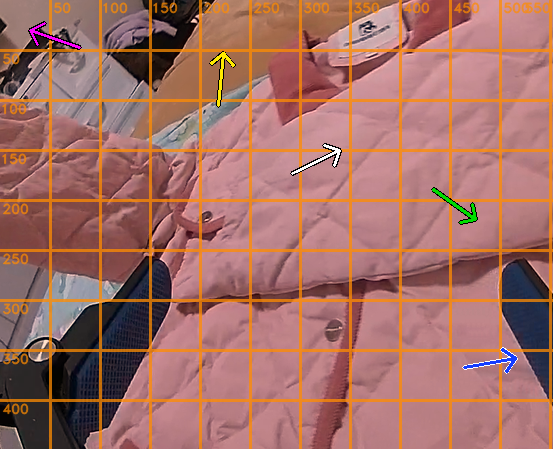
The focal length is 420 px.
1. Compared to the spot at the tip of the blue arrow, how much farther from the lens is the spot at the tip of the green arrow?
3.9 cm
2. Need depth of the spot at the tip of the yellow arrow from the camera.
80.2 cm
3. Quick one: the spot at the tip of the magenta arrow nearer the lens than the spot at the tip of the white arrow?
No
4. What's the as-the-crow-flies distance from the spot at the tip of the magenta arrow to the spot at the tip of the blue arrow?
224.1 cm
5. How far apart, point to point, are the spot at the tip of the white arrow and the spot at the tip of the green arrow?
12.2 cm
